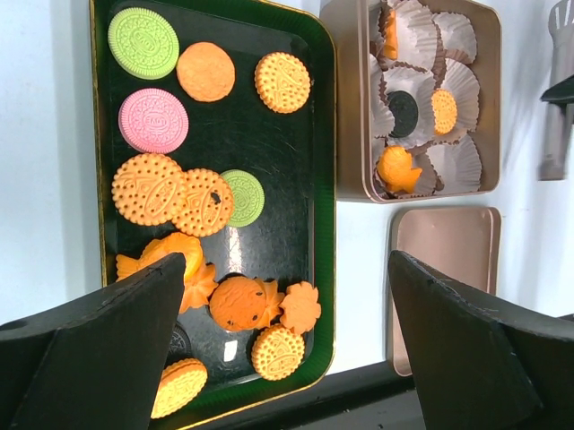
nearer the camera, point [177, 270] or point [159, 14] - Point [177, 270]
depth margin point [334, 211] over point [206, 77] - 5 centimetres
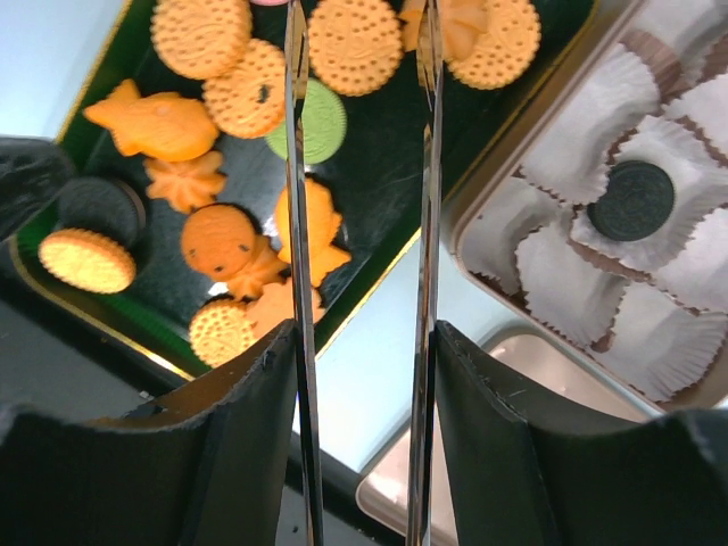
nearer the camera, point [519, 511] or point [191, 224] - Point [519, 511]
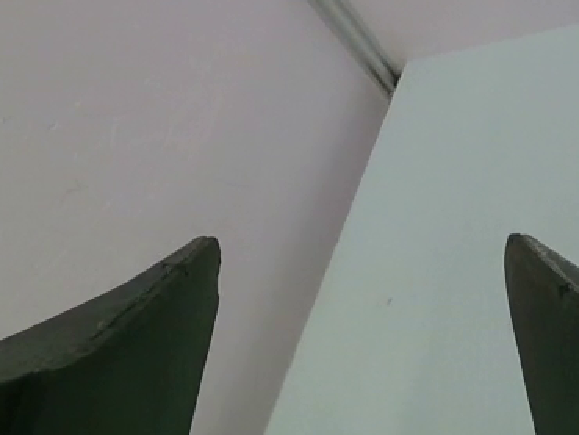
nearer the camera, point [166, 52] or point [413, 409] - Point [413, 409]
